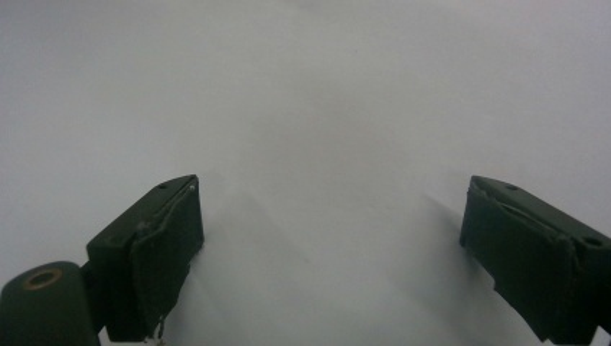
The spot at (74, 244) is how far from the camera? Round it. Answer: It's roughly 10 cm from the lens.
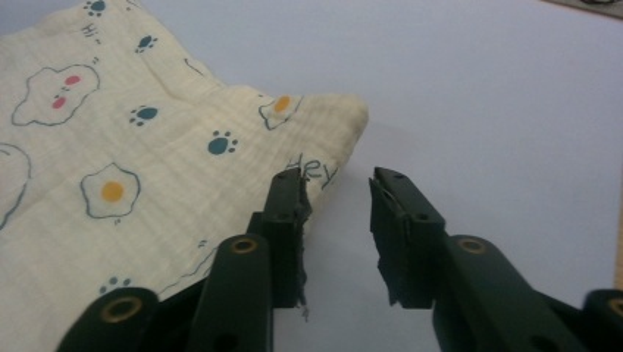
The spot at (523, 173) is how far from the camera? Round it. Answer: It's roughly 16 cm from the lens.
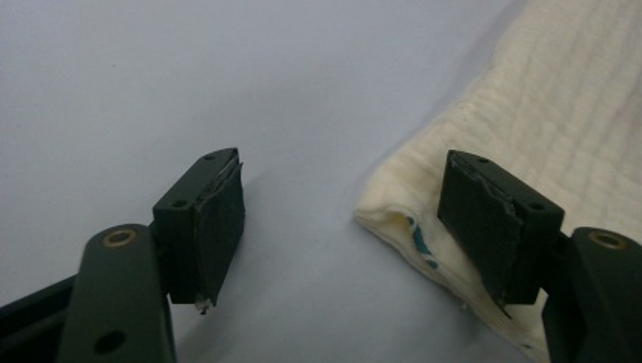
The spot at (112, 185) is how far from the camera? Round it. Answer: It's roughly 11 cm from the lens.
